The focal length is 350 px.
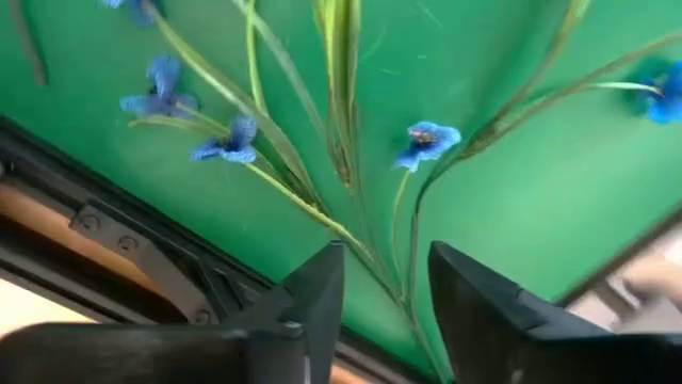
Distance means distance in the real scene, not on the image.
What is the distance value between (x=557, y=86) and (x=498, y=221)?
0.087 meters

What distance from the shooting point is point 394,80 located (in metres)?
0.182

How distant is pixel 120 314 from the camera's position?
0.596 feet

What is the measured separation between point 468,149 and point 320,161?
0.087 metres

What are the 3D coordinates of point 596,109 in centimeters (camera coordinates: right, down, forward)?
(15.1, -5.2, 20.4)

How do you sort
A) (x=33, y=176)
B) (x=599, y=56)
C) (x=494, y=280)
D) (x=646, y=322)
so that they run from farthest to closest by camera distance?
(x=646, y=322), (x=599, y=56), (x=33, y=176), (x=494, y=280)

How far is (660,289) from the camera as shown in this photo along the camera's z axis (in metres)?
0.271

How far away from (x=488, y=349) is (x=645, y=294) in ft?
0.982

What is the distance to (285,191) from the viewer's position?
0.193 meters

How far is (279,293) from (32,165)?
16.2 cm

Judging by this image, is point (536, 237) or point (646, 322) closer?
point (536, 237)

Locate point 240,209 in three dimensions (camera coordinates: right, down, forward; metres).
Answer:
(-0.059, 0.008, 0.197)

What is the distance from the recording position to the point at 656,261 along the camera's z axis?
0.852 ft

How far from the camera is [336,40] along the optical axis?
0.170 metres

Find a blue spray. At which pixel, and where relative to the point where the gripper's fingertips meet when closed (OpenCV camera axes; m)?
[427,141], offset (0.037, -0.049, 0.084)

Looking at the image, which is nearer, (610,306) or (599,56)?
(599,56)

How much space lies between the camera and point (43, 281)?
173 mm

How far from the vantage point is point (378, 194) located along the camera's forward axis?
0.205 meters
